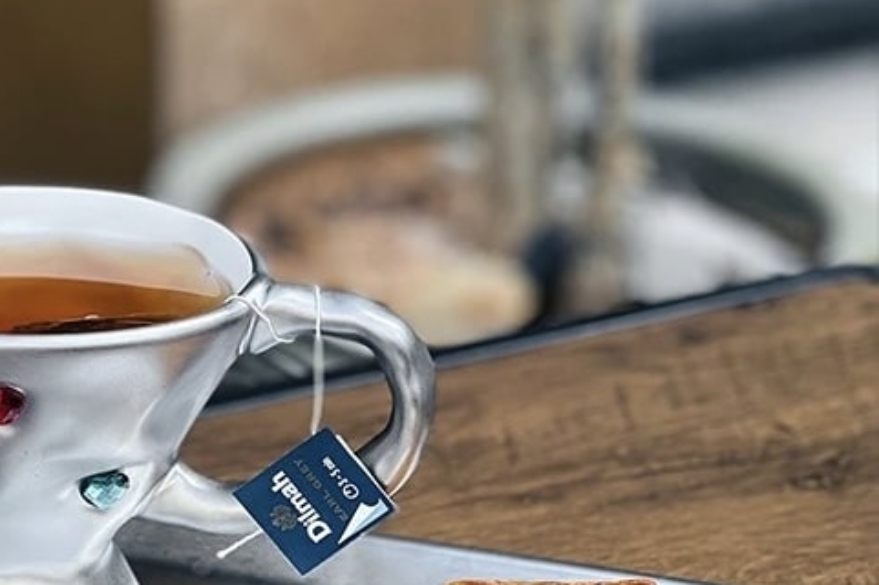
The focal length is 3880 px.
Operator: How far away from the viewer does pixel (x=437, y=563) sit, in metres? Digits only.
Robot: 0.975
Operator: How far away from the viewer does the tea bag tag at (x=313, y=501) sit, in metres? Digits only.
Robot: 0.919
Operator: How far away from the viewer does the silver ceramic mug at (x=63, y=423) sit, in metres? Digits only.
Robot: 0.870
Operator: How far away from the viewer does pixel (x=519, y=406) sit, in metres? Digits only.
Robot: 1.104
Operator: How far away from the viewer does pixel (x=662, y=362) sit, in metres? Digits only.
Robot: 1.139
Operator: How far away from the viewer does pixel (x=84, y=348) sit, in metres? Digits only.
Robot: 0.856
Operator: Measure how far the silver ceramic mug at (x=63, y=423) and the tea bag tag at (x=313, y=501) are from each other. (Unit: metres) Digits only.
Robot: 0.079
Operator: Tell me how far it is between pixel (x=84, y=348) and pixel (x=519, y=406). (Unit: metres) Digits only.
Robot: 0.275
